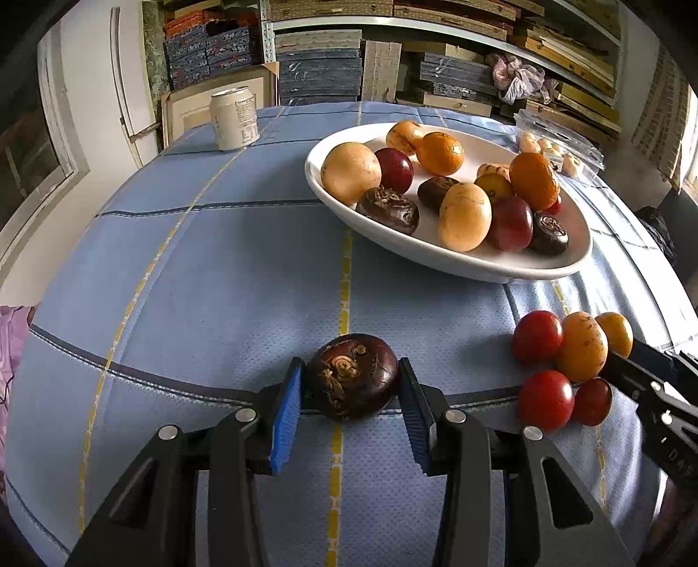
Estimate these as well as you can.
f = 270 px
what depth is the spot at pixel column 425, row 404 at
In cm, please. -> 8.3 centimetres.
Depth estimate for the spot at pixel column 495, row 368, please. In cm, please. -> 12.6 centimetres.
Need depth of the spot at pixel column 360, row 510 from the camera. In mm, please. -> 87 millimetres.
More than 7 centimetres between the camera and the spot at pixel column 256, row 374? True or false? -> True.
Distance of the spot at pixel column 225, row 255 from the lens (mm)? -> 176 millimetres.
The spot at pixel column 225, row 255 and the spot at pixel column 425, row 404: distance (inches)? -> 6.4 inches.
